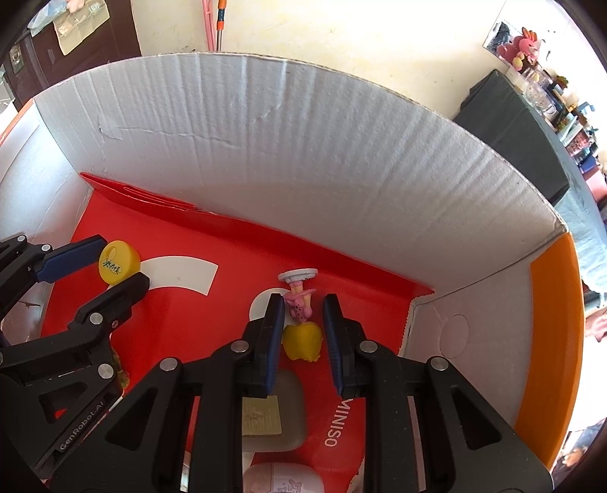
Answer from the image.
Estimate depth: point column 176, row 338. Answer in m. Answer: About 0.113 metres.
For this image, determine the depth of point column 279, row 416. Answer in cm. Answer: About 8.9 centimetres.
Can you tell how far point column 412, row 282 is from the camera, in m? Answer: About 0.111 metres.
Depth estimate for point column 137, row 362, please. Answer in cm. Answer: About 10.2 centimetres.
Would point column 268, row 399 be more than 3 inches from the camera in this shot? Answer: Yes.
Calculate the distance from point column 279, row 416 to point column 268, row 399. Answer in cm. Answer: About 1.1 centimetres.
